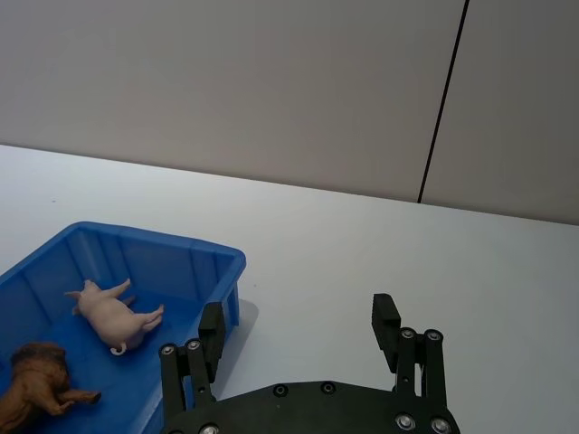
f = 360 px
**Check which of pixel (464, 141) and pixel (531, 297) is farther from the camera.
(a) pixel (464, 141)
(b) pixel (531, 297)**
a

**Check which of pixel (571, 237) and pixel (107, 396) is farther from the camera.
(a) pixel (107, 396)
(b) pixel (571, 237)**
b

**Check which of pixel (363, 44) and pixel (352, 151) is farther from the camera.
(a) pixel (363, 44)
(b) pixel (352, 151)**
b

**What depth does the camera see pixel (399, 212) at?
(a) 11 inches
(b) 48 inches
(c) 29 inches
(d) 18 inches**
d

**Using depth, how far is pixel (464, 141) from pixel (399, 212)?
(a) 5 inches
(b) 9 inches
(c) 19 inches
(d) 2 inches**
a

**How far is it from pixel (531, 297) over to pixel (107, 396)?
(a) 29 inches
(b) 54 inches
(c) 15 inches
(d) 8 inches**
c

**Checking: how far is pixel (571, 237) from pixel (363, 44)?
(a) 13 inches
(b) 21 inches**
a

